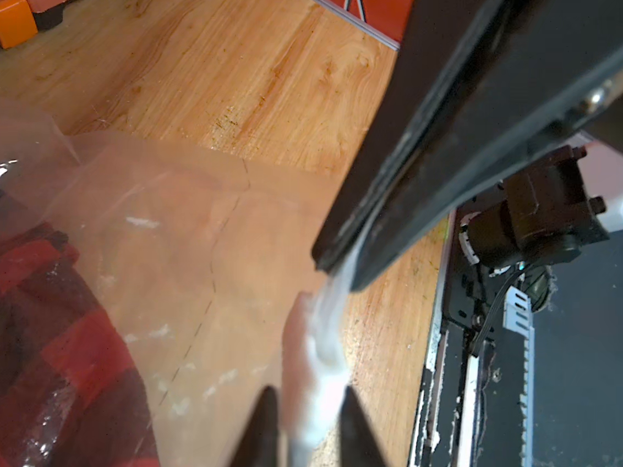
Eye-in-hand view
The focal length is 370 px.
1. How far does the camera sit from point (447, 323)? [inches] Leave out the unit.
15.9
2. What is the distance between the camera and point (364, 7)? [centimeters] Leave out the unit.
57.6
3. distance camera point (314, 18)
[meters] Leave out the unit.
0.489
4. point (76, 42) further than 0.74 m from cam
No
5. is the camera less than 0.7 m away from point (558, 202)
Yes
